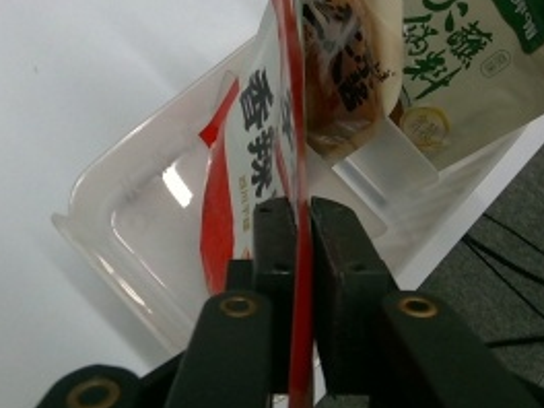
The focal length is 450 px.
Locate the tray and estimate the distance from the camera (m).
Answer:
[124,215], 0.276 m

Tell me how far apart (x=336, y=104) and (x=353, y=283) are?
0.517 feet

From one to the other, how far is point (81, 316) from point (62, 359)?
0.025 metres

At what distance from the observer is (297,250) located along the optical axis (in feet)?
0.288

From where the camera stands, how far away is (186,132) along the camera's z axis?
0.294m

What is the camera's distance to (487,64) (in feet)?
0.758

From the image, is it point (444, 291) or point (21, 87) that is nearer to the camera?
point (21, 87)

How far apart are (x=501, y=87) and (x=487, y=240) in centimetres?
93.0

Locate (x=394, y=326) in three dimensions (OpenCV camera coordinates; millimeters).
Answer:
(18, 18, 66)

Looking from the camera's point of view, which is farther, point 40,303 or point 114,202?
point 114,202

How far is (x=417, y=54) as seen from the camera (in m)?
0.255

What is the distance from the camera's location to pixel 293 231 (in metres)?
0.095

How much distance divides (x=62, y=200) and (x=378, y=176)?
20.5 centimetres

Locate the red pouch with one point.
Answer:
(248, 134)

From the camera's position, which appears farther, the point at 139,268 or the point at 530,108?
the point at 139,268

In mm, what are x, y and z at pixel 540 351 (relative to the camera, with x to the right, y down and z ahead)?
(612, 336, 1027)

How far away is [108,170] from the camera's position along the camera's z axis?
0.253 meters

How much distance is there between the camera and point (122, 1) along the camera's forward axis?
0.310 metres

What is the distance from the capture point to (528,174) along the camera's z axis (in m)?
1.119
